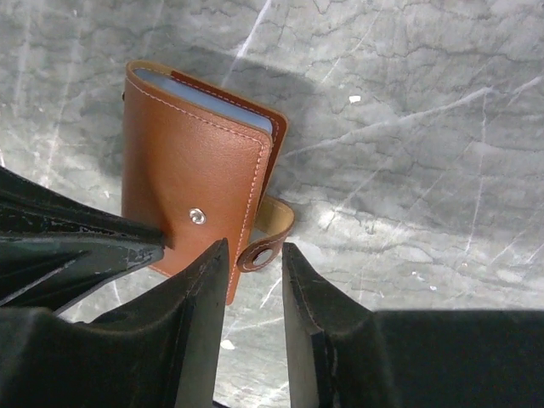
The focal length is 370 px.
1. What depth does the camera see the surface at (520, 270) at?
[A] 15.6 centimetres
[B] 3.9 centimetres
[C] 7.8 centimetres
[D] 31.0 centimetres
[A] 15.6 centimetres
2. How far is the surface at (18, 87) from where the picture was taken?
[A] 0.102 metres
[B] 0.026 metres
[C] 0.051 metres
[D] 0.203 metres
[D] 0.203 metres
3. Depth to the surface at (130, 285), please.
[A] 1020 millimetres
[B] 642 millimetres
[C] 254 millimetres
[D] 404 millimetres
[C] 254 millimetres
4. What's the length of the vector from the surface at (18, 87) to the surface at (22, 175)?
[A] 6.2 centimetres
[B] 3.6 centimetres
[A] 6.2 centimetres
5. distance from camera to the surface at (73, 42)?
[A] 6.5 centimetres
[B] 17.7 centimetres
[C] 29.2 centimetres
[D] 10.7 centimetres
[B] 17.7 centimetres
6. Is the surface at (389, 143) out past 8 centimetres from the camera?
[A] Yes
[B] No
[A] Yes
